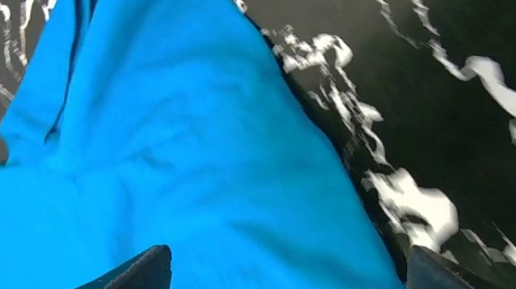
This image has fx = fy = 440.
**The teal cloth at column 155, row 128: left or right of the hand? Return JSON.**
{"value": "left"}

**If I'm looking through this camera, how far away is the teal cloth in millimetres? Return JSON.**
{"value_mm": 229}

